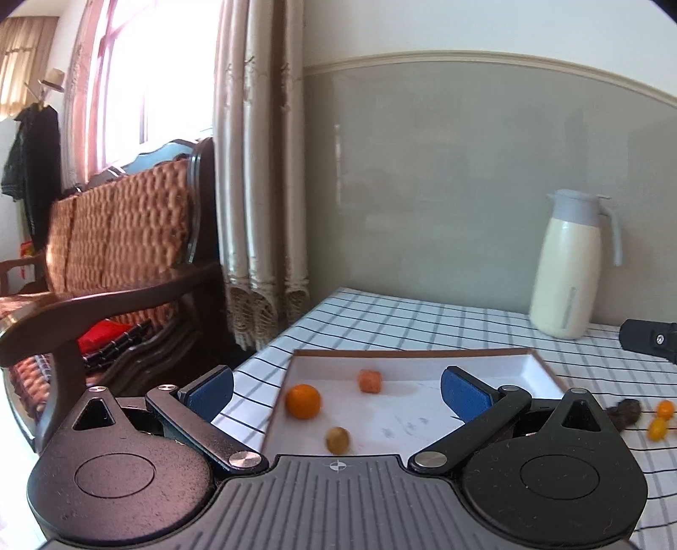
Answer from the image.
What's the camera's distance to the spot at pixel x=448, y=129?
0.560 meters
Depth estimate for the spot at pixel x=339, y=405, please.
0.350 meters
Depth reading at the spot at pixel x=200, y=169?
0.678 meters
What depth would a depth sensor at the camera report for the spot at pixel x=413, y=360?
0.386 meters
Distance of the spot at pixel x=200, y=169 relative to the spot at pixel x=384, y=131?
0.442 meters
